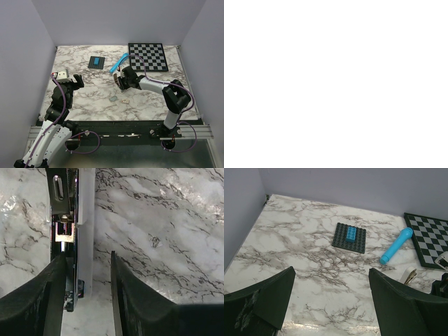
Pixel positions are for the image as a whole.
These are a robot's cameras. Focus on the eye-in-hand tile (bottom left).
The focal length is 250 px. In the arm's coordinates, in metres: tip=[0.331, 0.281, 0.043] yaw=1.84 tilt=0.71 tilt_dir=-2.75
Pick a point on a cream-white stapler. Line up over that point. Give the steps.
Cream-white stapler: at (84, 211)
Spot straight below the gripper: (92, 252)
Gap right in the picture: about -0.002 m
Gap up in the picture: about 0.030 m
Picture right, in the arm's axes = (cos(yaw), sin(yaw)) = (cos(1.84), sin(1.84)) = (-0.266, 0.964)
Picture up, in the arm's axes = (-sin(yaw), cos(yaw)) = (-0.964, -0.266)
Move = gap right * picture right + gap up * picture up = -0.002 * (-0.266, 0.964) + 0.030 * (-0.964, -0.266) = (-0.028, -0.010) m
New position = tip + move = (0.331, 0.281) + (-0.028, -0.010) = (0.303, 0.271) m
Length of the move = sqrt((-0.028)^2 + (-0.010)^2) = 0.030 m
Lined up already (within 0.02 m)? 0.030 >= 0.02, so no
